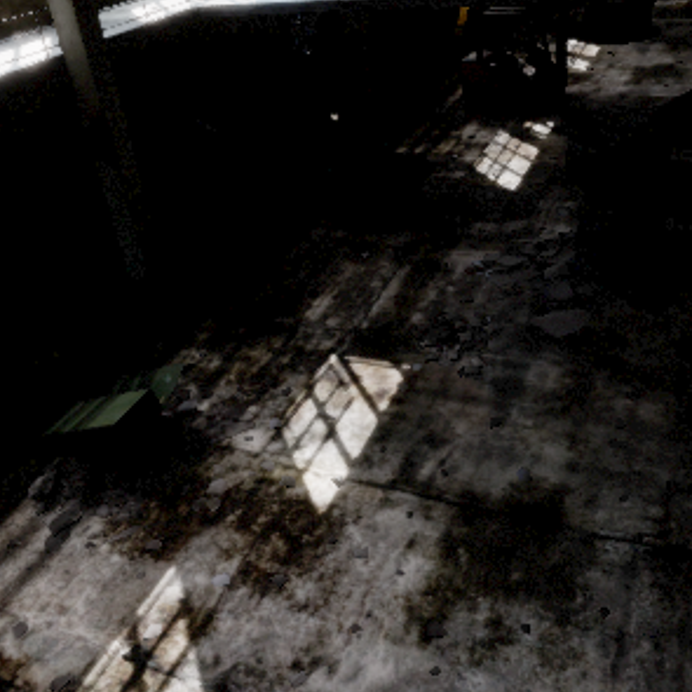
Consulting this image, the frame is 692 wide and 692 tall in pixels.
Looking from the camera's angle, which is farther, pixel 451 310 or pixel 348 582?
pixel 451 310

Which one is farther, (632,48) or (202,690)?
(632,48)

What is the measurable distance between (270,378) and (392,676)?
15.7 feet

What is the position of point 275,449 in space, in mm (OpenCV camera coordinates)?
(-860, 1247, 9347)

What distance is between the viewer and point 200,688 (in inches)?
269

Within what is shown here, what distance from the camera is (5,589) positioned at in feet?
26.3

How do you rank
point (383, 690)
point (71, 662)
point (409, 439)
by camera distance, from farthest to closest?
point (409, 439)
point (71, 662)
point (383, 690)

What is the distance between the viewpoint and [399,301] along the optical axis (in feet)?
39.2

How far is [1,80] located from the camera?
10557mm

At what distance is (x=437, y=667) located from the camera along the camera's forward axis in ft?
22.0

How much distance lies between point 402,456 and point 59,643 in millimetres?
4058

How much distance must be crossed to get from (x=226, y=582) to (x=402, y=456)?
2.50m

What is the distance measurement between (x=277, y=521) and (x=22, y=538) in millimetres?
2905

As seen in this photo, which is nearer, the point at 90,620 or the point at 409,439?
the point at 90,620

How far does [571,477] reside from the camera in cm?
838

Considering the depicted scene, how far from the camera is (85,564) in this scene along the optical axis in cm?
817

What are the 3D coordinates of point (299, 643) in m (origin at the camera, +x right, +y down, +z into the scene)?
(-0.42, 2.71, 7.07)

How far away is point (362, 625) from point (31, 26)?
12338 millimetres

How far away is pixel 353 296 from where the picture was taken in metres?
12.2

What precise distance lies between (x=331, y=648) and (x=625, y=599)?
8.95ft

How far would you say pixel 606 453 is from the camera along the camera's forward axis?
8615 millimetres

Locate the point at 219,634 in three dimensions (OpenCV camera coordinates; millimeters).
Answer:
(-1186, 2693, 7257)

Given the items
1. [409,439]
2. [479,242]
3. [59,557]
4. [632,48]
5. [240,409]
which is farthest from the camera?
[632,48]
